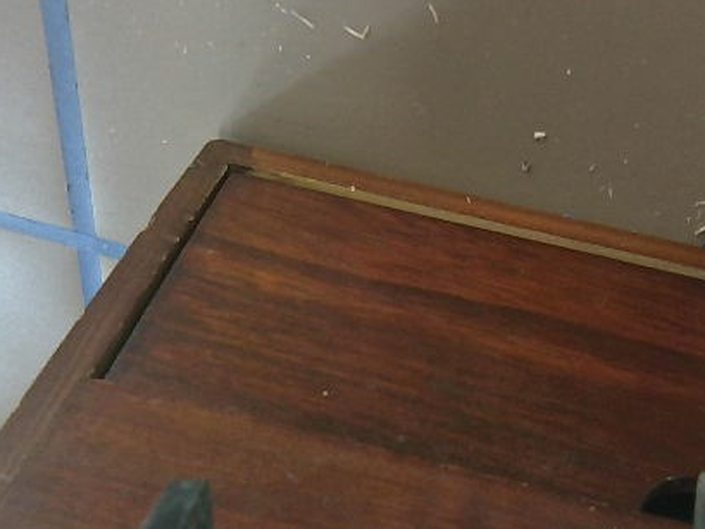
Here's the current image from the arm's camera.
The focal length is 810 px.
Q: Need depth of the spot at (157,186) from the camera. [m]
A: 0.32 m.
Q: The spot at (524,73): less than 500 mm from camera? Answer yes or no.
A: Yes.
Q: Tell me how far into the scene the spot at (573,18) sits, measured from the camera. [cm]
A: 23 cm.
